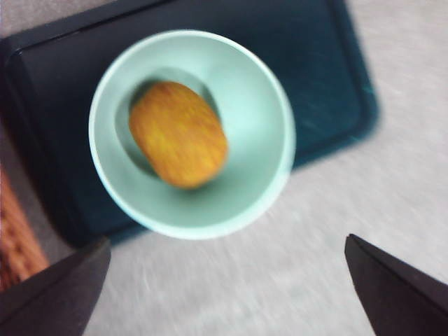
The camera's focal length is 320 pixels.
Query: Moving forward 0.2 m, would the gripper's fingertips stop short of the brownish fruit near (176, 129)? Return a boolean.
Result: False
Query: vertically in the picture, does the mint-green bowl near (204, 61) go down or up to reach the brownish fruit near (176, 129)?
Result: Down
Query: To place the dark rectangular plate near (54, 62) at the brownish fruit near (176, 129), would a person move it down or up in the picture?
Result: Down
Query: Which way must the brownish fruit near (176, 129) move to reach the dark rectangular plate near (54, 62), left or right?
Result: Left
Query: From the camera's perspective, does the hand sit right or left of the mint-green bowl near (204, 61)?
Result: Right
